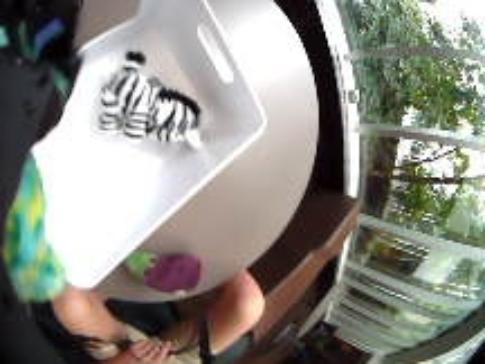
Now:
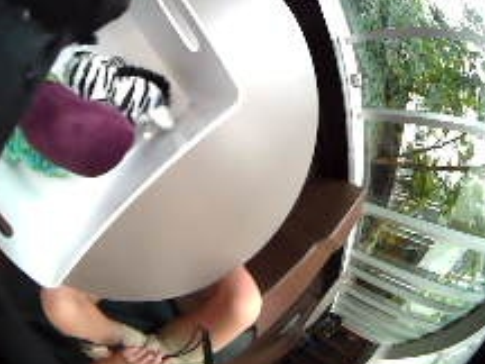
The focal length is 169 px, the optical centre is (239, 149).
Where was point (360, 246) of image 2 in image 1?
[354, 256]
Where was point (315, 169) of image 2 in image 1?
[312, 181]
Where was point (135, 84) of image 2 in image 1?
[176, 107]
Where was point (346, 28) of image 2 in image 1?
[346, 45]
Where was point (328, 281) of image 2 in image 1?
[322, 292]
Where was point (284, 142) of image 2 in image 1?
[288, 157]
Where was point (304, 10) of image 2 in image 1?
[307, 28]
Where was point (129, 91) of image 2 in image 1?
[170, 113]
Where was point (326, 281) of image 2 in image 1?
[320, 292]
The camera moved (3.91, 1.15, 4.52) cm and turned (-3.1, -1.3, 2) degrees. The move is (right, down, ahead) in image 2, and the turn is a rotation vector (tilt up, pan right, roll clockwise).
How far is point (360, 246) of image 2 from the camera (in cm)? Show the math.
Same point in image 1: (354, 256)
Lens distortion: too large to triangulate
Depth ≈ 218.3 cm
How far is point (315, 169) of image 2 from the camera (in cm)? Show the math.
Same point in image 1: (312, 181)
Lens distortion: small
Corrected for the turn = (312, 181) rotated by (3.1, 1.3, -2) degrees = (317, 169)
Parallax in x = 317 − 315 = 2 px, too small to triangulate
Depth ≈ 153.8 cm
